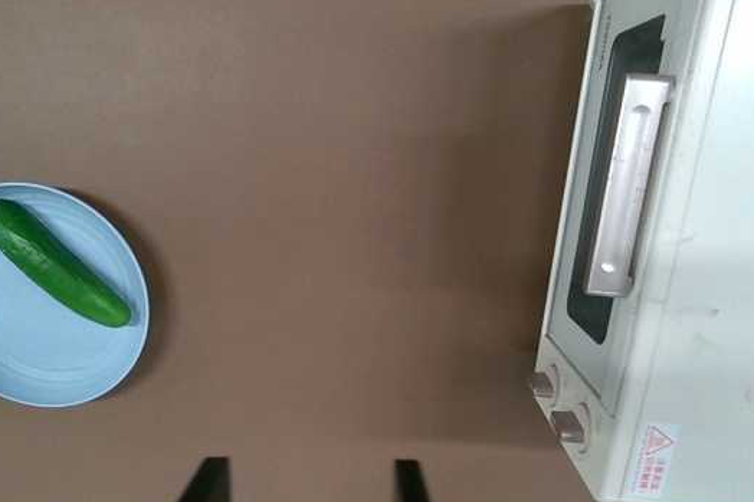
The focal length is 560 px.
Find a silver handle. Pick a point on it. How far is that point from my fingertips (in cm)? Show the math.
Where the fingertips would meet: at (319, 477), depth ≈ 15.5 cm
Silver handle: at (609, 278), depth ≈ 34.6 cm
Forward = object depth - fingertip depth = 34.6 - 15.5 = 19.1 cm
Right of the fingertips ≈ 16.9 cm
Down from the fingertips ≈ -5.9 cm
Total distance = sqrt(forward^2 + right^2 + down^2) = sqrt(19.1^2 + 16.9^2 + (-5.9)^2) = 26.2 cm
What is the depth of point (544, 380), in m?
0.488
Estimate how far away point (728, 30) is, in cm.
29.2
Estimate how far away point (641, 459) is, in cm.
36.2
